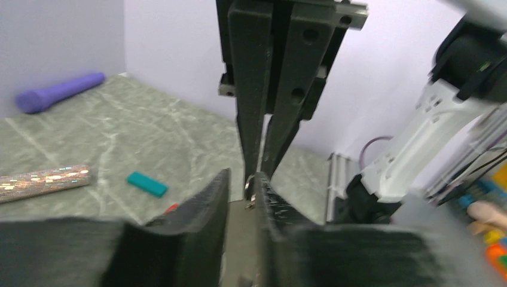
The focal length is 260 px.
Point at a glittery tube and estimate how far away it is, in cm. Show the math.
Location: (23, 185)
Edge pixels: (41, 170), (46, 193)
Apparent size = √((46 - 41)² + (193 - 170)²) = 24 px
Real size ≈ 3.9 cm
Depth = focal length · real size / apparent size = 260 · 3.9 / 24 = 42.2 cm
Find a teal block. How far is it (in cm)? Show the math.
Location: (138, 179)
Edge pixels: (129, 175), (164, 192)
Apparent size = √((164 - 129)² + (192 - 175)²) = 39 px
Real size ≈ 7.6 cm
Depth = focal length · real size / apparent size = 260 · 7.6 / 39 = 50.7 cm
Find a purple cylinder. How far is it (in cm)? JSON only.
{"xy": [36, 100], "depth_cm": 55.7}
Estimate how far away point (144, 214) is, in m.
0.454
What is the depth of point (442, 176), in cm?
69.3
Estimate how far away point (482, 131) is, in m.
0.618
